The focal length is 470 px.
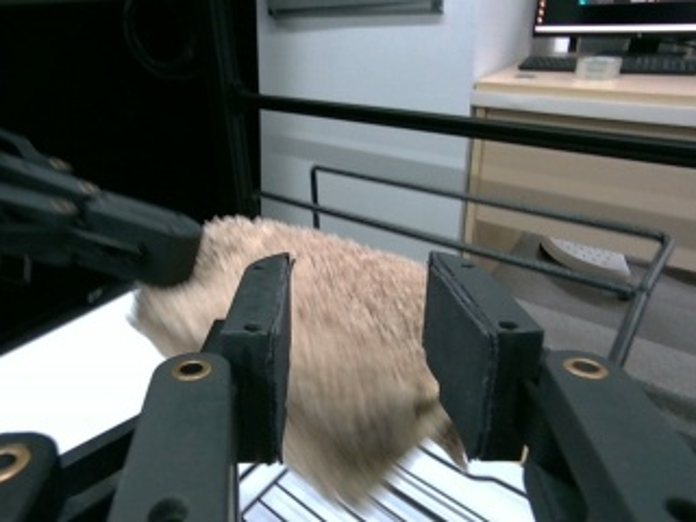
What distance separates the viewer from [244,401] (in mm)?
73

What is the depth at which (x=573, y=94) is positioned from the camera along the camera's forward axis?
118.5cm

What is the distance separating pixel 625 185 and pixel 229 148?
1167mm

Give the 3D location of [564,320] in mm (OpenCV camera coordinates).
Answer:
(703, 195, 1584)

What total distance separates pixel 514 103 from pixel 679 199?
459mm

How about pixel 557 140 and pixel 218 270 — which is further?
pixel 557 140

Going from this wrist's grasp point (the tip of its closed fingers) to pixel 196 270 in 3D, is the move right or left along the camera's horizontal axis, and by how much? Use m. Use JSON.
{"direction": "left", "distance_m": 0.059}

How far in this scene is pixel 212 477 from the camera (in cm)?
4.9

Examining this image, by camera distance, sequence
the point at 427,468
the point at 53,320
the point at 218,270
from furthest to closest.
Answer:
the point at 53,320 > the point at 427,468 > the point at 218,270

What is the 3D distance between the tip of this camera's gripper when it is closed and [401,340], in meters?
0.05

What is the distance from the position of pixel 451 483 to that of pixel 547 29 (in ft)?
5.14

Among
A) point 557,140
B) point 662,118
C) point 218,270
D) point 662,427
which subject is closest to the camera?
point 662,427

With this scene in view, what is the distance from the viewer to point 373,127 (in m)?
1.60

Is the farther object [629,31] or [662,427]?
[629,31]

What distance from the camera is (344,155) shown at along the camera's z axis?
1.72 meters

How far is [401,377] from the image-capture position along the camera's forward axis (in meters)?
0.15

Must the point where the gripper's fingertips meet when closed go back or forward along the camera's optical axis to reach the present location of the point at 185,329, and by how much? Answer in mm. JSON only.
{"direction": "forward", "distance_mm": 55}

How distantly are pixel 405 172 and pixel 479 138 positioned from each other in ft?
1.81

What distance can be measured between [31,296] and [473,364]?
1765 mm

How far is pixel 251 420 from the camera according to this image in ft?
0.24

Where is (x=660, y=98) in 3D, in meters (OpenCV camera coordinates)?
(0.699, -0.364, 1.099)

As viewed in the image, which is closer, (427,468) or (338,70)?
(427,468)

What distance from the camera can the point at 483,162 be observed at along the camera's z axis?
57.13 inches

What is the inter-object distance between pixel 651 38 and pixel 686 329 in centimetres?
88.6

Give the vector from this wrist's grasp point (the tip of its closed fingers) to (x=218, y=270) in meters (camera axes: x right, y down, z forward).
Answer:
(-0.051, -0.003, 0.063)

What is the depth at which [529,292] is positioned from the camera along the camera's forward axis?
1735mm

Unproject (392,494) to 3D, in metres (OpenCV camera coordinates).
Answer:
(0.036, 0.190, 0.385)
